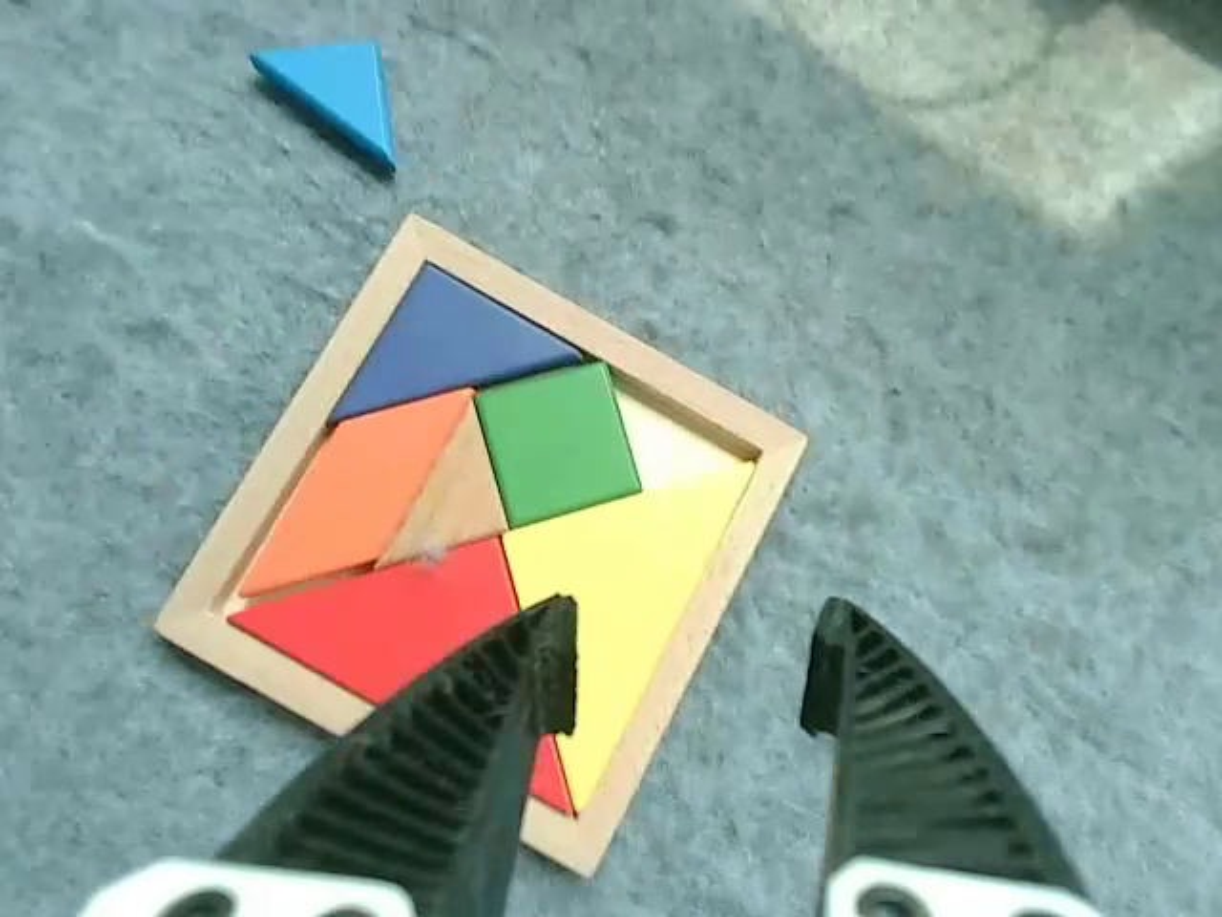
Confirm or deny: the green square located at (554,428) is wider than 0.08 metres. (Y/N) N
